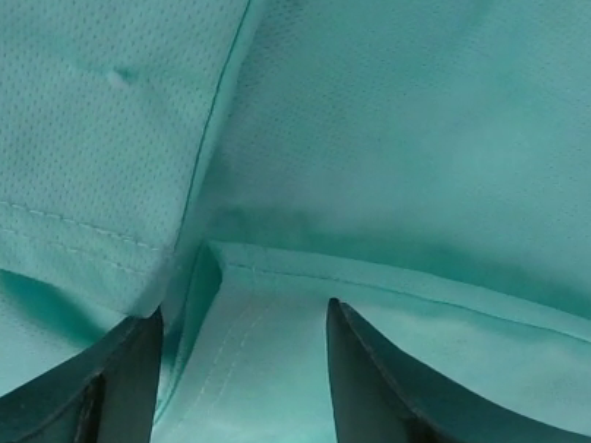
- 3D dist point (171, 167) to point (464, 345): 4.4 inches
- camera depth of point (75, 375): 3.6 inches
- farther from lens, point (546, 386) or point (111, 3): point (546, 386)
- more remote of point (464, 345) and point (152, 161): point (464, 345)
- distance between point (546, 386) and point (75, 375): 6.8 inches
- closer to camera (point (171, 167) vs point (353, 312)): point (171, 167)
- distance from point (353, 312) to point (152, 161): 2.3 inches
